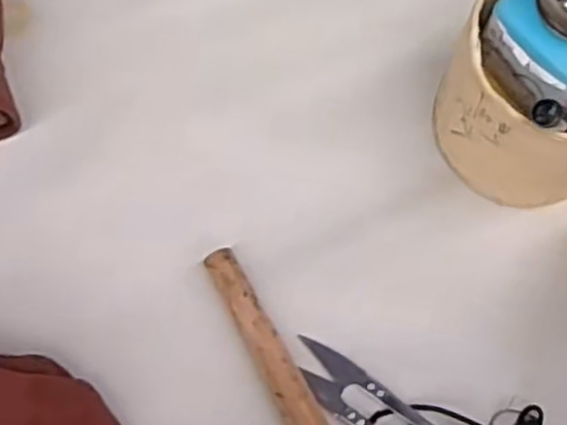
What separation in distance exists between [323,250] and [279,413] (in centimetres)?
7.8

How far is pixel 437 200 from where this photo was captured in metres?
0.357

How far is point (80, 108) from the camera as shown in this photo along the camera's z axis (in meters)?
0.381

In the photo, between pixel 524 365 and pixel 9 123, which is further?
pixel 9 123

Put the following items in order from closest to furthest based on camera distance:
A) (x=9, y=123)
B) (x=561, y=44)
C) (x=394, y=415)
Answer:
(x=561, y=44)
(x=394, y=415)
(x=9, y=123)

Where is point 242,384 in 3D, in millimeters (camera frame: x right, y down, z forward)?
(-17, 74, 321)

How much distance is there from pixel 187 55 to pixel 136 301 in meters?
0.131

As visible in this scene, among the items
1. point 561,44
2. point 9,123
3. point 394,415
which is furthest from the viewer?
point 9,123

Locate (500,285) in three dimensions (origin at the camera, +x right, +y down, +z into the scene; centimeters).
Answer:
(10.2, 3.4, 34.2)

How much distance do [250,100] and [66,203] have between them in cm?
10.1

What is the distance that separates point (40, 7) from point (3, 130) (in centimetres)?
7.0

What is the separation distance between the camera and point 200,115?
38.1 centimetres

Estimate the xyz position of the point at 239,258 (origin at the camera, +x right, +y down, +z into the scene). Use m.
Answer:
(-0.020, 0.021, 0.351)

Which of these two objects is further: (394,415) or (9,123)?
(9,123)

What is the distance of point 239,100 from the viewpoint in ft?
1.255

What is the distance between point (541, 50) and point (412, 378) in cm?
15.2

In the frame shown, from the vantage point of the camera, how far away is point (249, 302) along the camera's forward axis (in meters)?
0.333

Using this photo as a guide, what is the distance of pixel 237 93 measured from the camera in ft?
1.260

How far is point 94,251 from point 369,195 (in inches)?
5.10

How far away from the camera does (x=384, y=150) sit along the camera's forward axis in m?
0.365

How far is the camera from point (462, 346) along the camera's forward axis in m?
0.336

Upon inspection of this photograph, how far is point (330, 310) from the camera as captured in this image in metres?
0.344
